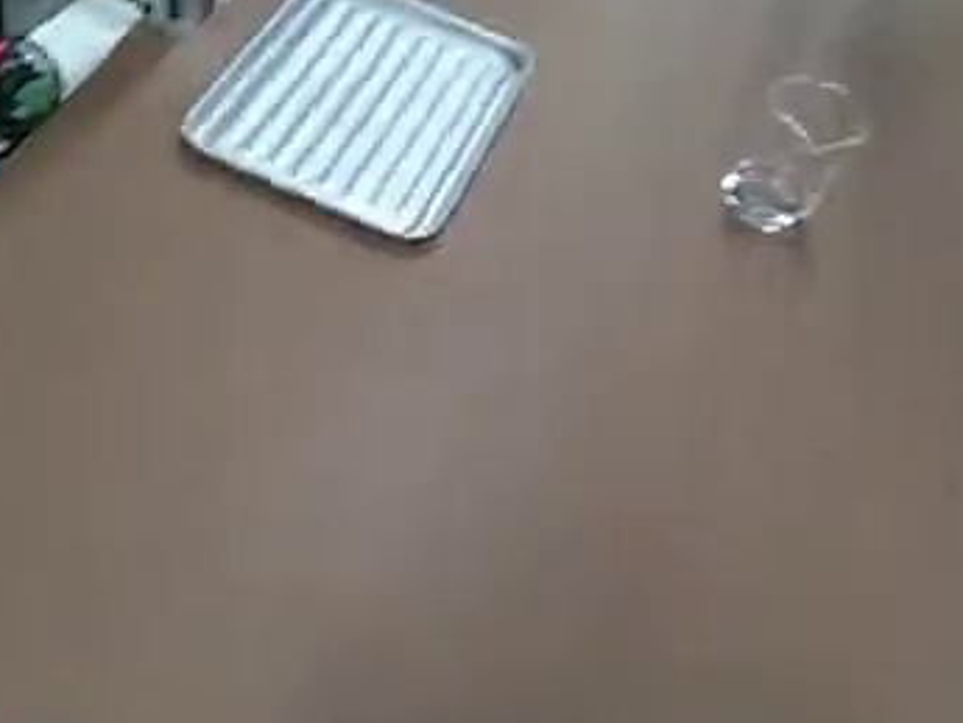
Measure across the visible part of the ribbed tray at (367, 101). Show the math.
Real size ~ 20.2 cm
Edge pixels: (245, 48), (485, 155)
Size in the image = sqrt((485 - 245)**2 + (155 - 48)**2) = 263 px
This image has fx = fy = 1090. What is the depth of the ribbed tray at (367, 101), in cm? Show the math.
Depth = focal length * real size / size in the image = 1090 * 20.2 / 263 = 83.7 cm
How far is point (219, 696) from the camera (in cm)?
55.4
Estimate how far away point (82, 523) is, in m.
0.590
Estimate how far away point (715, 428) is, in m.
0.726
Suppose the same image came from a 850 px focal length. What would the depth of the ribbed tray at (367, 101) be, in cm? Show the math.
Depth = focal length * real size / size in the image = 850 * 20.2 / 263 = 65.3 cm
